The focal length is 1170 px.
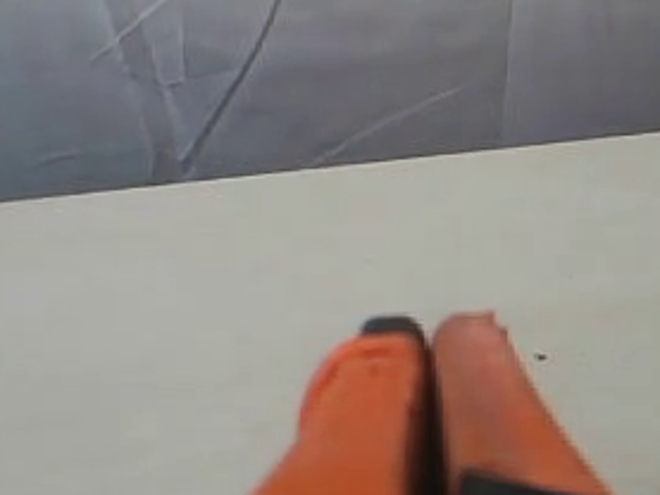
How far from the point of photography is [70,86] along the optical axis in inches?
32.89

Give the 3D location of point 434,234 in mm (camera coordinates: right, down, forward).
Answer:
(62, -7, 696)

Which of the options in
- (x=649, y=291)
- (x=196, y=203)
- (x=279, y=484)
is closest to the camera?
(x=279, y=484)

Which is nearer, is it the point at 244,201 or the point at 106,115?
the point at 244,201

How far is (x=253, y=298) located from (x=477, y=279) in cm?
12.5

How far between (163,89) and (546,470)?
0.782 meters

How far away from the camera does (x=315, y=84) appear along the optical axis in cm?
86.5

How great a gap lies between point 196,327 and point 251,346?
0.106 feet

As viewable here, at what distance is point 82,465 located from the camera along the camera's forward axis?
0.552m

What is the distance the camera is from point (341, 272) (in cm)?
66.5

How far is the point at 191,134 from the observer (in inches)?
34.45

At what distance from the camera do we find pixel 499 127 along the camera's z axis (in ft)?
3.023

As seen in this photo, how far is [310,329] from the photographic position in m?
0.626

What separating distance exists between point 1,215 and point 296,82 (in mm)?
250

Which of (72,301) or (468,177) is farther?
(468,177)

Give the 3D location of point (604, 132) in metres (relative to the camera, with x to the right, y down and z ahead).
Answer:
(0.224, -0.093, 0.945)

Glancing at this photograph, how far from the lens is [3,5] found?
791mm

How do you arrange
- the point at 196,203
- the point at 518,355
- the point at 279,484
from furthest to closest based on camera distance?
the point at 196,203 > the point at 518,355 > the point at 279,484

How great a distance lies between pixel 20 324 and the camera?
62.6cm

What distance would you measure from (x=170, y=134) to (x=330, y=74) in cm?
12.5

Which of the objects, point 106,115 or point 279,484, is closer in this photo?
point 279,484

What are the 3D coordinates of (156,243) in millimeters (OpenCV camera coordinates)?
(-99, -3, 684)

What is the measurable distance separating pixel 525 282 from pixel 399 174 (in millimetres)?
127
